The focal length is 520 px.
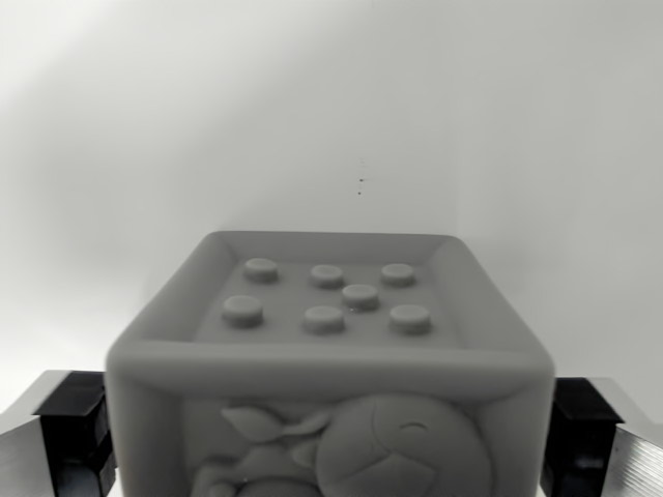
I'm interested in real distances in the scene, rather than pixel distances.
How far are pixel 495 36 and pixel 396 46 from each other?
0.064 ft

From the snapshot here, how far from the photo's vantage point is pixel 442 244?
0.364 ft

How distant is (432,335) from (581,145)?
6.0 centimetres

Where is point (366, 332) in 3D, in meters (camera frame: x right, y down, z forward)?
(0.004, 0.012, 0.077)

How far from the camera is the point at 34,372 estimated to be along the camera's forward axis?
125 mm

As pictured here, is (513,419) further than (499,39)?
No

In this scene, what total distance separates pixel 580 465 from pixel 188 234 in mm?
87

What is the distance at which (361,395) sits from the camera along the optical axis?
6.8 centimetres

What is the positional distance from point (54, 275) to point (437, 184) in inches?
3.42

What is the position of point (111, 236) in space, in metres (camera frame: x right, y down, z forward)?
(-0.050, -0.003, 0.115)

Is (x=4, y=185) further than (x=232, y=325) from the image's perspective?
Yes

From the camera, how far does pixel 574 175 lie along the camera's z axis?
4.38 inches

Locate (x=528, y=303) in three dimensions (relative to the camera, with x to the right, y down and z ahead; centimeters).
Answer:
(4.3, 1.2, 12.0)

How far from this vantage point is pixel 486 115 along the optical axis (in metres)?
0.108

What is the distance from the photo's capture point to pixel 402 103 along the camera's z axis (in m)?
0.107

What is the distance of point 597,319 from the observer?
121 millimetres

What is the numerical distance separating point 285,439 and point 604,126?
3.48 inches

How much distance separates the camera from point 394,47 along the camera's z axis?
104mm

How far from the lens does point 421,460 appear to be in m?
0.068

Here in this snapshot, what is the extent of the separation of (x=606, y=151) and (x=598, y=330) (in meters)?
0.041
